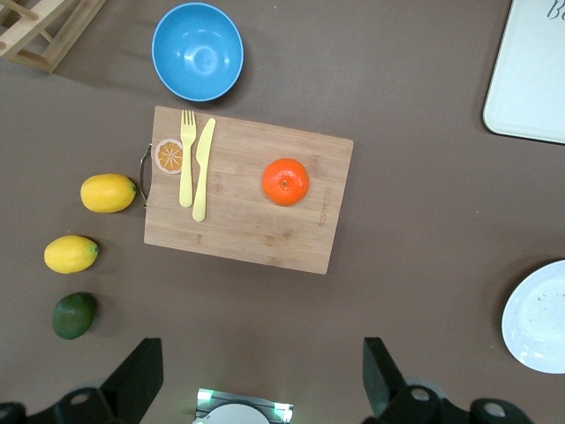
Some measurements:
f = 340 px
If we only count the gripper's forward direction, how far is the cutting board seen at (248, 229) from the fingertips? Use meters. roughly 0.432 m
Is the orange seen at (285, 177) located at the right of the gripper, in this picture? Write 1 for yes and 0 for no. 1
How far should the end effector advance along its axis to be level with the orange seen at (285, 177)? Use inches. roughly 14.4 in
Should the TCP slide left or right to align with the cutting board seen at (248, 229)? left
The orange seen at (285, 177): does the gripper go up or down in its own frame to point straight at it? up
